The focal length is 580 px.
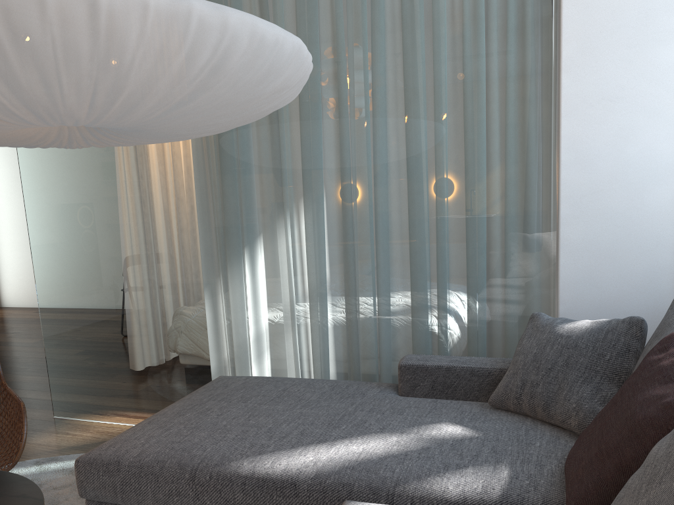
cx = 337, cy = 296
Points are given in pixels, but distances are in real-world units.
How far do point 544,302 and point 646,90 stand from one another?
90 cm

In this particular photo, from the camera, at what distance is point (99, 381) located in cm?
338

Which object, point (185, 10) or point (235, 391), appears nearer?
point (185, 10)

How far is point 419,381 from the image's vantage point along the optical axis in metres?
2.34

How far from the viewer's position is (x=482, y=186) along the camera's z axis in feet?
8.13

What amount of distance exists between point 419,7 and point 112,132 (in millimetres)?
1399

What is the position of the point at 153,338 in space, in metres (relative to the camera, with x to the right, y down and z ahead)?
(-1.01, 0.23, 3.19)

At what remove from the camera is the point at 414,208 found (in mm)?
2591

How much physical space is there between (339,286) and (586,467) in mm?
1559

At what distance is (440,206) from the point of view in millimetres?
2549

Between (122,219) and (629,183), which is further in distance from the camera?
(122,219)

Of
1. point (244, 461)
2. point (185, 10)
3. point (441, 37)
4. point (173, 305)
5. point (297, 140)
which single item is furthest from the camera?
point (173, 305)

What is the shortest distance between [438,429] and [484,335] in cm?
76

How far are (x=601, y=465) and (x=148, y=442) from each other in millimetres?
1428

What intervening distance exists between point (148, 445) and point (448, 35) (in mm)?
1986

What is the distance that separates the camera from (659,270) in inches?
90.8

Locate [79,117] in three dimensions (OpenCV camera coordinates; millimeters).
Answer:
(-625, -434, 1412)

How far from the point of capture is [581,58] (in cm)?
227

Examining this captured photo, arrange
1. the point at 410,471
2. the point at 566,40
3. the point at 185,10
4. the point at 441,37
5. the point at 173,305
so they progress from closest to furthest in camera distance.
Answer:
the point at 185,10 → the point at 410,471 → the point at 566,40 → the point at 441,37 → the point at 173,305

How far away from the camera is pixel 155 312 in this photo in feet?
10.4

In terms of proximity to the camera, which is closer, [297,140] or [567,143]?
[567,143]

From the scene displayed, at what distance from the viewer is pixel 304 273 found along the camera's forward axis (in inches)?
111

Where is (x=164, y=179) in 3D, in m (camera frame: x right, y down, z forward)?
(-0.89, -0.60, 3.00)
